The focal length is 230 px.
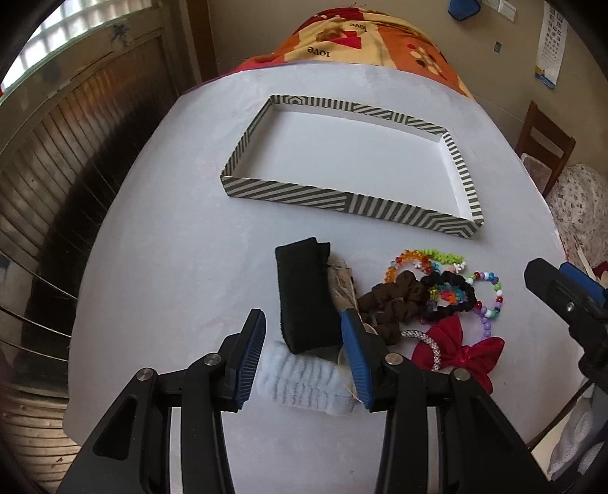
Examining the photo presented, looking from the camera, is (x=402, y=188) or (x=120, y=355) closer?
(x=120, y=355)

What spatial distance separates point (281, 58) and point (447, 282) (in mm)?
536

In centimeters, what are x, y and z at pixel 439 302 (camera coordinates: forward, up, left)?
(21.9, -5.1, -14.7)

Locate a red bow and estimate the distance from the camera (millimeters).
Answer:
[460,352], 175 millimeters

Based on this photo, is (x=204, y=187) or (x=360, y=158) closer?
(x=204, y=187)

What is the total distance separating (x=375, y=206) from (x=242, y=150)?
0.189 meters

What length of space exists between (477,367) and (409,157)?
0.312m

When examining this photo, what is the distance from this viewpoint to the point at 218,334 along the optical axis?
0.665 ft

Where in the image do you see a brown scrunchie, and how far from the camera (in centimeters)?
(391,304), 19.6 centimeters

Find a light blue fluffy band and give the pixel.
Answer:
(304, 380)

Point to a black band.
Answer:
[304,296]

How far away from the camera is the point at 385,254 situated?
0.803 feet

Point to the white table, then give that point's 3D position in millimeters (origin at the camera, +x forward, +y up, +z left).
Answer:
(171, 266), at (233, -13, 149)

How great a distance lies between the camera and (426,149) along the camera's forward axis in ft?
1.120

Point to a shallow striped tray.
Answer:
(289,192)

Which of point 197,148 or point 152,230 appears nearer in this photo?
point 152,230

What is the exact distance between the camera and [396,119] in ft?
1.127

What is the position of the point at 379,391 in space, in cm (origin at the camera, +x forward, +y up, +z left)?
(6.6, -4.6, -2.5)

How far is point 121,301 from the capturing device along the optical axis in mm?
210

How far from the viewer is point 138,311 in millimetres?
207

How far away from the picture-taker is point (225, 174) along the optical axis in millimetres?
256

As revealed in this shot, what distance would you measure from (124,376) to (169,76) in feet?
2.393

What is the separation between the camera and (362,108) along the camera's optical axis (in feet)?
1.119
